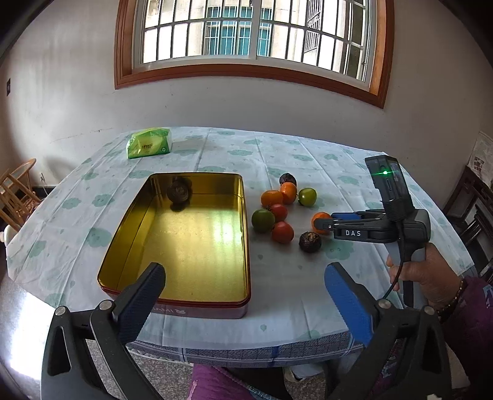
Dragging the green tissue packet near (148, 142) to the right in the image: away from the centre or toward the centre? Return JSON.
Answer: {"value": "toward the centre"}
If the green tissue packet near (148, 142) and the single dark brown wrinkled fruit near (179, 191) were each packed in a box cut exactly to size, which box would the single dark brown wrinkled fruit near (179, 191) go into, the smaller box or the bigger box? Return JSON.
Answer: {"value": "the smaller box"}
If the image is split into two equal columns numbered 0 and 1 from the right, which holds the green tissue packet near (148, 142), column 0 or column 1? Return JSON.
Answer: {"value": "column 1"}
